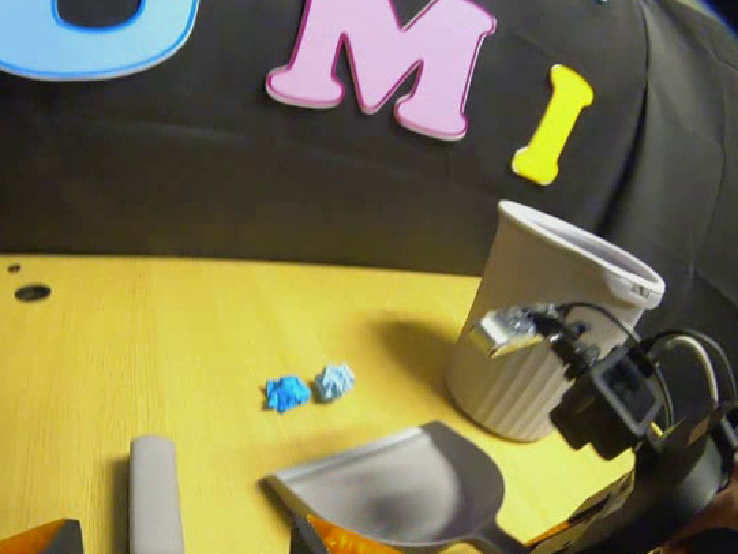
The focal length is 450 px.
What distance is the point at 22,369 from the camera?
0.963 feet

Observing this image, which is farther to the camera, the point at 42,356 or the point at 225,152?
the point at 225,152

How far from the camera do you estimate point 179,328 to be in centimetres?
44.7

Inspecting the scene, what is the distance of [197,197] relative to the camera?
547 mm

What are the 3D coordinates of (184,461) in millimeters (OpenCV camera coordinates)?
(-133, 162, 284)

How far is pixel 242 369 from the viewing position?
1.378 feet

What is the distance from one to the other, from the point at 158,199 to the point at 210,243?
4.36 inches

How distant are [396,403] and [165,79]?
1.622 feet

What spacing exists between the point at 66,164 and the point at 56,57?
0.16 metres

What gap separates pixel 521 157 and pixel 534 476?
59.7cm

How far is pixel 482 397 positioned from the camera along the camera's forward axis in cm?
45.7

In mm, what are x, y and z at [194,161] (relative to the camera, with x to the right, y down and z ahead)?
(-211, -175, 514)

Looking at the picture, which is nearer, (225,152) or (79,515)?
(79,515)

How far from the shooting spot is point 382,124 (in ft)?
2.01

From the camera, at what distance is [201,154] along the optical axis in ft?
1.68

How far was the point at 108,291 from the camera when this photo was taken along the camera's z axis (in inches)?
18.41

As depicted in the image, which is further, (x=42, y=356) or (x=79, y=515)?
(x=42, y=356)
